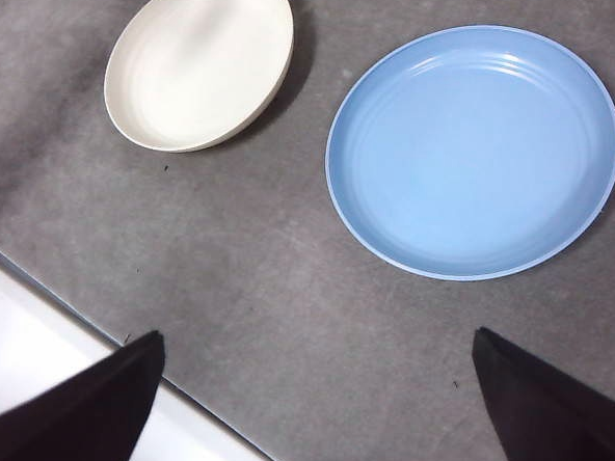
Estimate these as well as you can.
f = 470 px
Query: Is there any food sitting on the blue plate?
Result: No, it's empty.
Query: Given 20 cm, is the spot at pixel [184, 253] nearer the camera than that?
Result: No
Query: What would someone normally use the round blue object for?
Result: Serving or holding food.
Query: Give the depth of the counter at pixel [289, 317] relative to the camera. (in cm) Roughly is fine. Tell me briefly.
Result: Somewhere near 36 cm.
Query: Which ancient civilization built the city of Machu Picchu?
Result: Machu Picchu was built by the Inca civilization in the 15th century.
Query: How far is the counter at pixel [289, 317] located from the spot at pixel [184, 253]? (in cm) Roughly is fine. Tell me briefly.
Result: Best guess: 12 cm.
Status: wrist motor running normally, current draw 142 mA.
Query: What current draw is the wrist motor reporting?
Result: The wrist motor is reporting a current draw of 142 mA.
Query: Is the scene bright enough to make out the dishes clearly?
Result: Yes, it's well lit.
